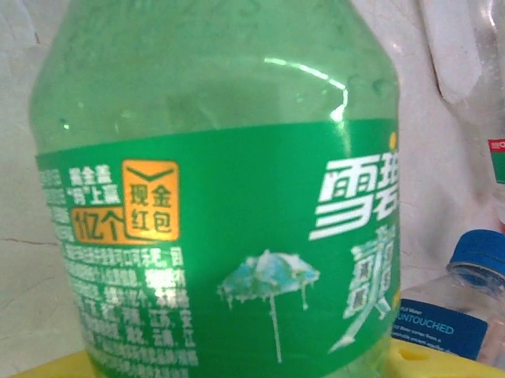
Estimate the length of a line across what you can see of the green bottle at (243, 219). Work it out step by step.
Physical size ≈ 6.0 cm
Edge pixels: (51, 219), (398, 219)
Size in pixels = 398 - 51 = 347 px
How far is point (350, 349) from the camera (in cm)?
5.9
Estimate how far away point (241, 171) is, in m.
0.048
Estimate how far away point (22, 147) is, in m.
0.096
